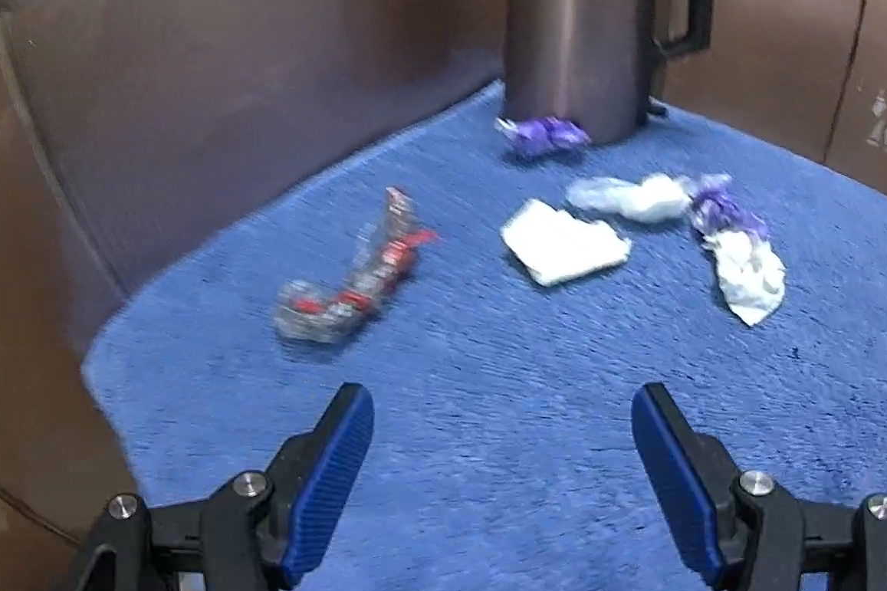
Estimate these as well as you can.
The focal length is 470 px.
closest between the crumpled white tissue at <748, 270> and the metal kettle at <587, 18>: crumpled white tissue
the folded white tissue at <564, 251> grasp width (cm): 7.8
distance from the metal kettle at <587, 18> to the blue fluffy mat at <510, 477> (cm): 35.3
